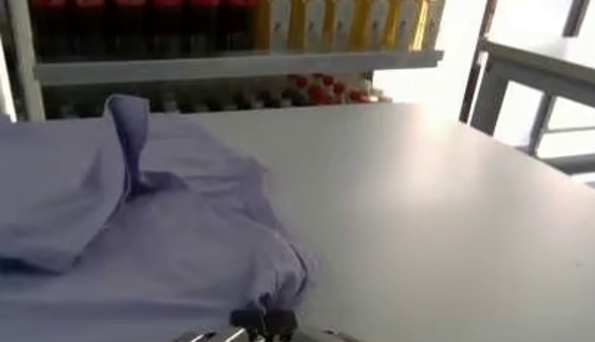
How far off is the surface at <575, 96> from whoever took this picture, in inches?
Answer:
Looks like 33.2 in.
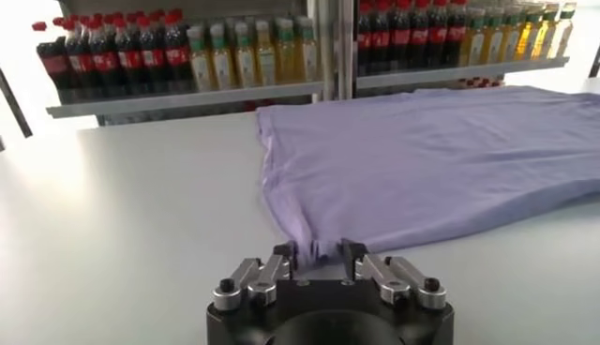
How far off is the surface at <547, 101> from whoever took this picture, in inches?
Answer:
Looks like 20.5 in.
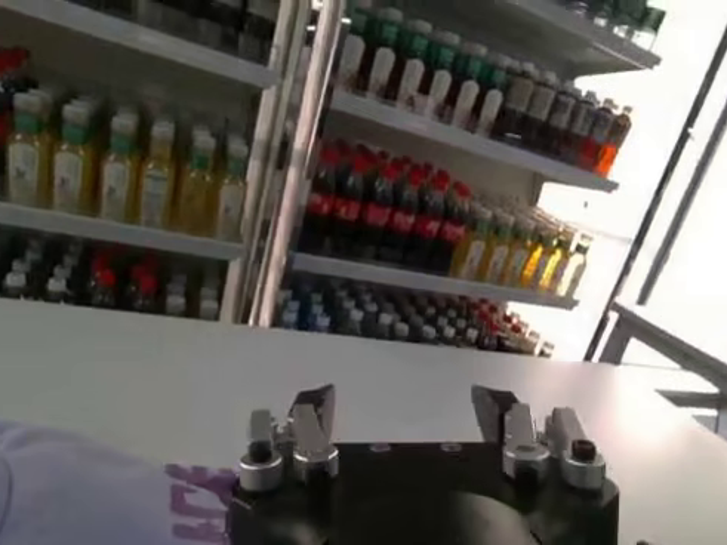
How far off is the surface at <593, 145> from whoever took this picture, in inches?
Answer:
Looks like 51.5 in.
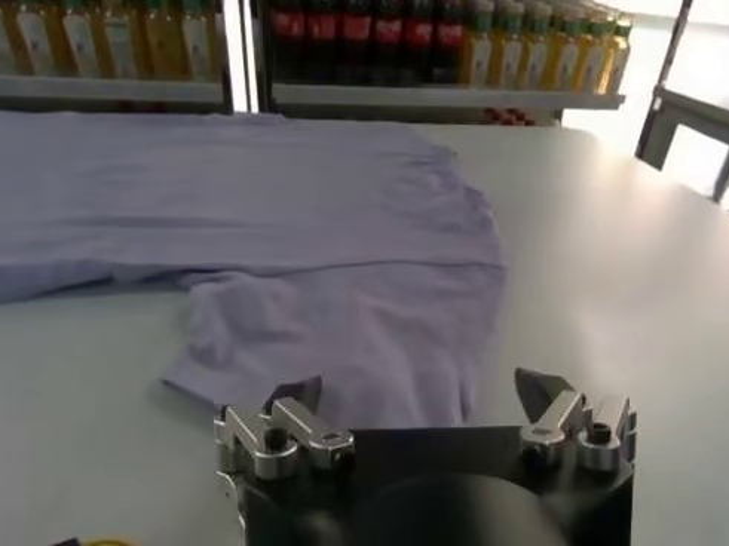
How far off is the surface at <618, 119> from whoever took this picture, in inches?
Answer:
Looks like 68.1 in.
